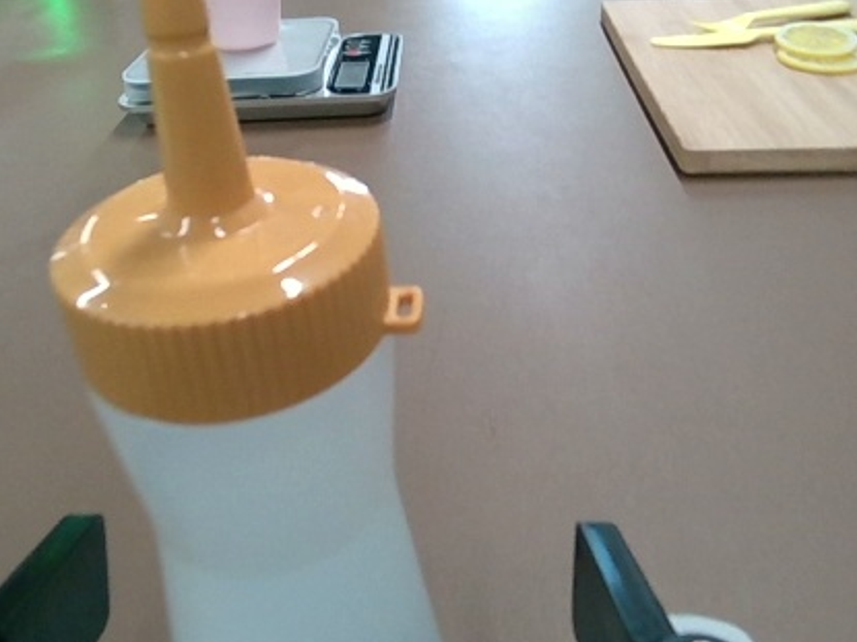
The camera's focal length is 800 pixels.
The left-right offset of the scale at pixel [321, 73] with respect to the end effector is 0.04 m left.
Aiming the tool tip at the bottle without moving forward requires 0.01 m left and 0.06 m up.
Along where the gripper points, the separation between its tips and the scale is 0.42 m.
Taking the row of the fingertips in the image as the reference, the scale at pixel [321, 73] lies above it.
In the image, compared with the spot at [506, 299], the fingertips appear lower.
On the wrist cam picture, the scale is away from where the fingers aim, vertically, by 0.14 m up.
